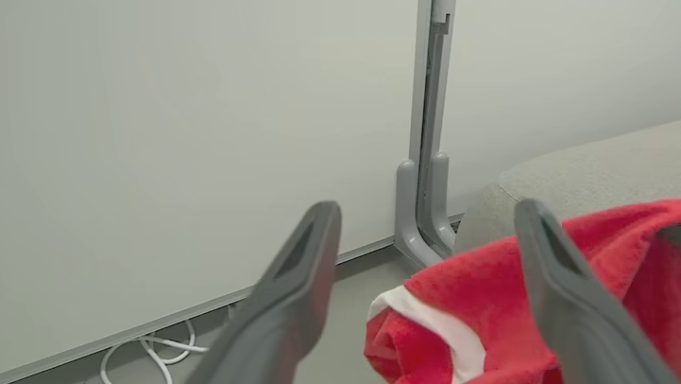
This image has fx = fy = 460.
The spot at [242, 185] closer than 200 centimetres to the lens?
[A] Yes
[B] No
[A] Yes
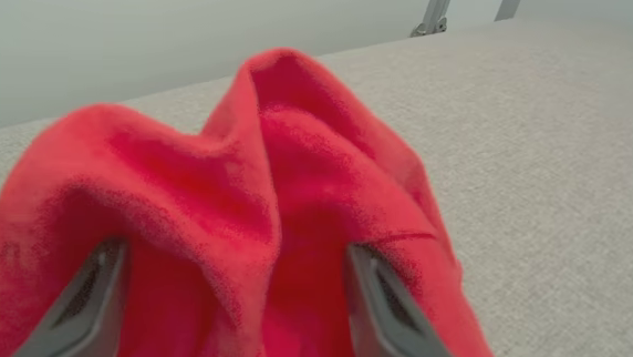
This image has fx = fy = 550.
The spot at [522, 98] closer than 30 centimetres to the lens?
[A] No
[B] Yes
[A] No
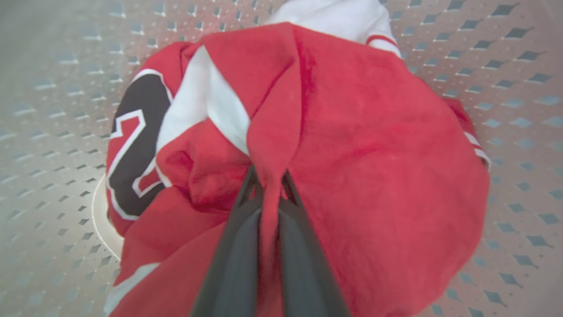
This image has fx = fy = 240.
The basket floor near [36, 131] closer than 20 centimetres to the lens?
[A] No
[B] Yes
[B] Yes
